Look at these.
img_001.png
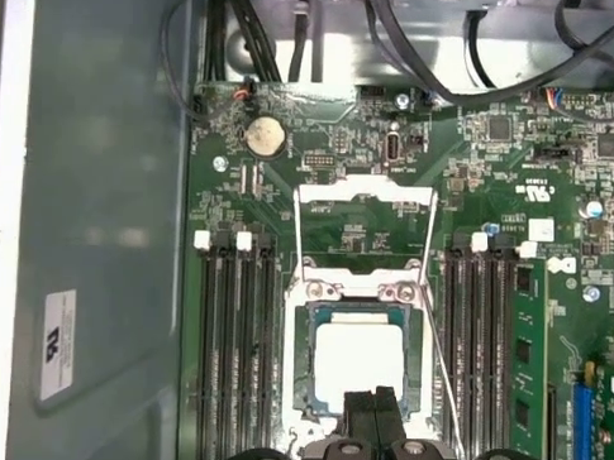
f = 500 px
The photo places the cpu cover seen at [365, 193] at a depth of twenty-six centimetres.
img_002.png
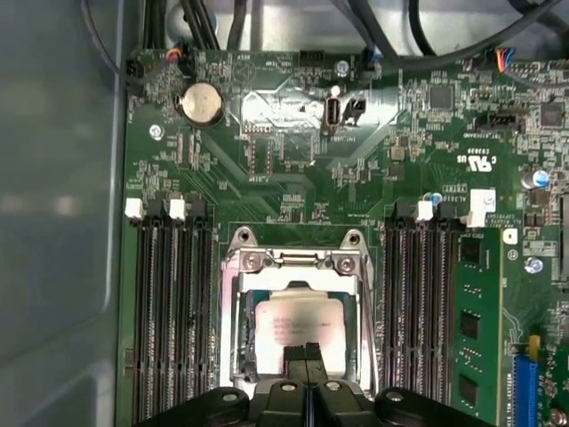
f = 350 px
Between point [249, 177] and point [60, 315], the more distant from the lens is point [249, 177].
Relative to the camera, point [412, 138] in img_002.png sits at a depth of eighteen centimetres.
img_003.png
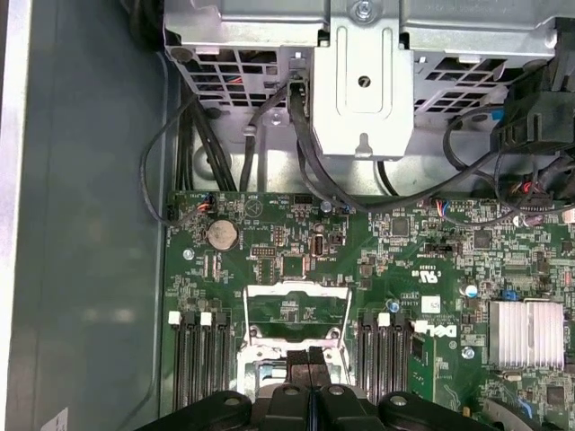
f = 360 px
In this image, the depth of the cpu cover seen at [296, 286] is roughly twenty-five centimetres.
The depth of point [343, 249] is twenty-five centimetres.
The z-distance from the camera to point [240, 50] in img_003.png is eighteen centimetres.
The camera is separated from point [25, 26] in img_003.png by ten centimetres.
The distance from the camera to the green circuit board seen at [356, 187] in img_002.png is eighteen centimetres.
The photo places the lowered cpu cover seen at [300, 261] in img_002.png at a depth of seventeen centimetres.
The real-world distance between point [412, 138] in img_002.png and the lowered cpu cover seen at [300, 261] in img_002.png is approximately eight centimetres.
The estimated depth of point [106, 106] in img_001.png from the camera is eighteen centimetres.
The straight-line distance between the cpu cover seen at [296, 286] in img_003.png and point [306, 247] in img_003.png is three centimetres.
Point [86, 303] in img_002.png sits fifteen centimetres from the camera.
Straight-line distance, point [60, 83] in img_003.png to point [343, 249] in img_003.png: eighteen centimetres.
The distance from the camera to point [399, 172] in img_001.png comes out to twenty-six centimetres.
